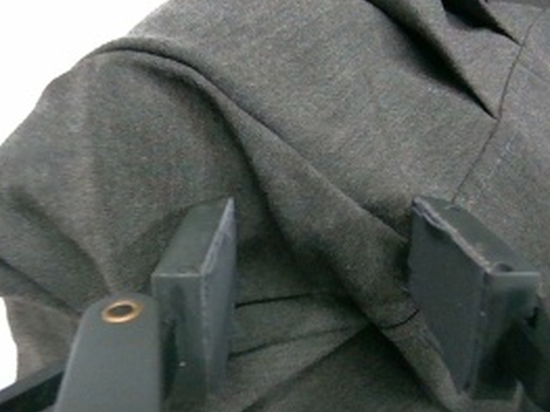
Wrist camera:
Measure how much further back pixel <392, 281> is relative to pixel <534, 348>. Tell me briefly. Just about 4.0 cm.
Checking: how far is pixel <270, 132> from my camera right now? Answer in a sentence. That's 11.7 cm.
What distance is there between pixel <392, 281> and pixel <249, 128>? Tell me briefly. Around 5.1 cm.
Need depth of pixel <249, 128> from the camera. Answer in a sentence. That's 11.5 cm.
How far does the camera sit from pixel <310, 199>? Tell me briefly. Maybe 11.1 cm.
